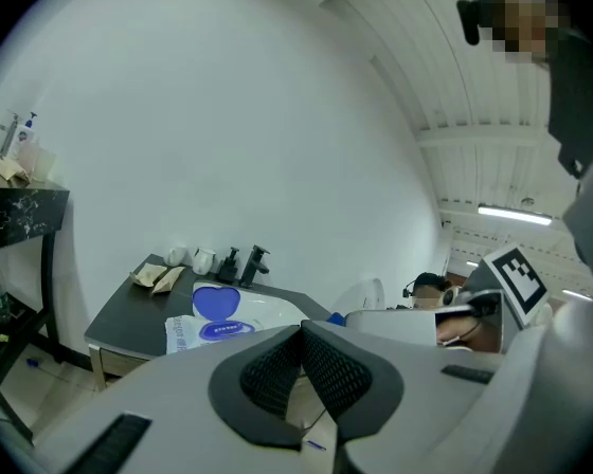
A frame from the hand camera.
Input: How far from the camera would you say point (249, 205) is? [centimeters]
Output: About 67.3 cm.
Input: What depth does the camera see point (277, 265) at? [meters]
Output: Depth: 0.798 m.
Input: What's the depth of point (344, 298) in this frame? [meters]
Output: Approximately 1.170 m.
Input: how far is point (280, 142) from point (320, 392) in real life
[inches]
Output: That's roughly 33.1 in.
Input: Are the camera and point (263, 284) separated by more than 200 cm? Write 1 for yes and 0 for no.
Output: 0
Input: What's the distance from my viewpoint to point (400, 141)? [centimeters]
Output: Its depth is about 135.5 cm.
